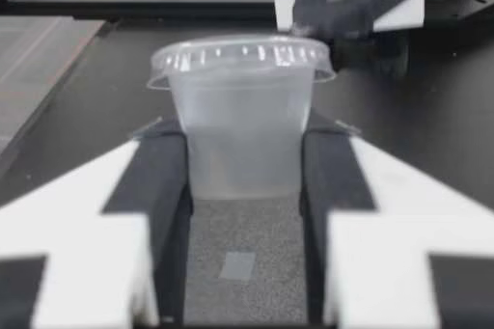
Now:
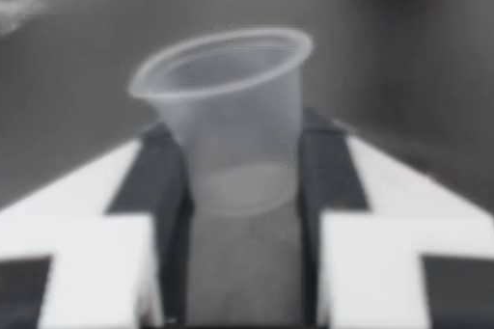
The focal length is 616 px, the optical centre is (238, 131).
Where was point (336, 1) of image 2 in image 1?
[344, 115]
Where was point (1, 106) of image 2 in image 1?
hidden
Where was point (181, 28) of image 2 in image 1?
hidden
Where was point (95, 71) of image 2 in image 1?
hidden
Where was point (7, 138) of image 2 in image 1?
hidden
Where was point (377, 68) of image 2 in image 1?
hidden
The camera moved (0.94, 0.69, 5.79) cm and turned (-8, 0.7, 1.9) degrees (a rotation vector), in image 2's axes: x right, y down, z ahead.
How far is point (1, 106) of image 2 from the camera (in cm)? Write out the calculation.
Same point in image 1: hidden, so can't triangulate
Depth by eye ~ 39.3 cm
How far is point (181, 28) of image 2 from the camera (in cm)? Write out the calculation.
Same point in image 1: hidden, so can't triangulate
Depth by eye ~ 43.8 cm
